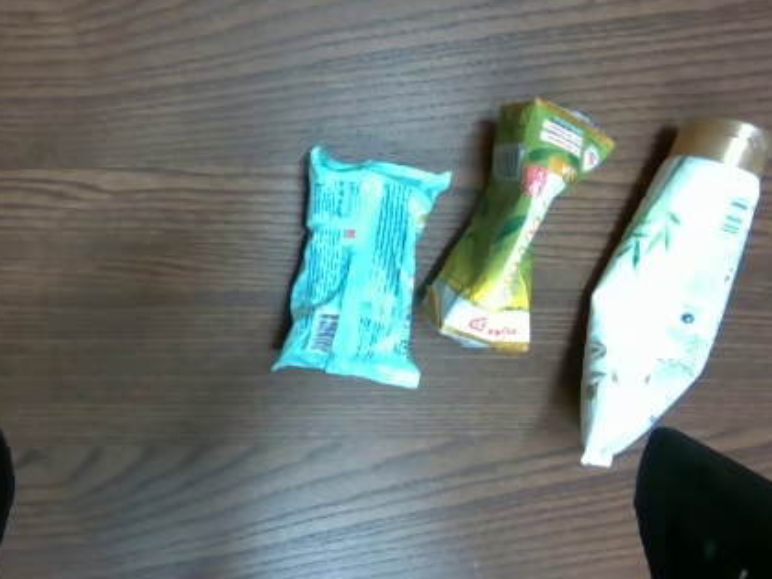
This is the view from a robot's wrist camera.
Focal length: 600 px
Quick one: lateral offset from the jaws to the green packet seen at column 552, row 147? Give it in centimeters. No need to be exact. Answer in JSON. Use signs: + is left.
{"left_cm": -12}
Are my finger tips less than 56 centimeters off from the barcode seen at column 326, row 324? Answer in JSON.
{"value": true}
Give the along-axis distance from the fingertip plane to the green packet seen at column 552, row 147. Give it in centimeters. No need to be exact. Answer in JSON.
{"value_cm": 22}
